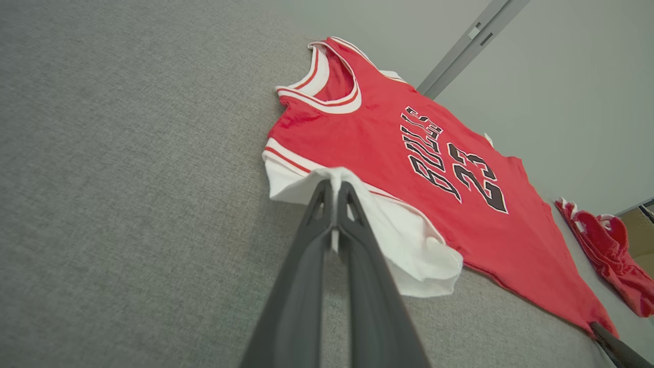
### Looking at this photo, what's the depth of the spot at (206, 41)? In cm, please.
~21.9 cm

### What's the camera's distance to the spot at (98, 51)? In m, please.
~0.160 m

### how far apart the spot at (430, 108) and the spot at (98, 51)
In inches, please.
~15.0 in

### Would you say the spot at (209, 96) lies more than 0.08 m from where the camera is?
yes

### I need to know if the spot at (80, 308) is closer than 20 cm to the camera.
yes

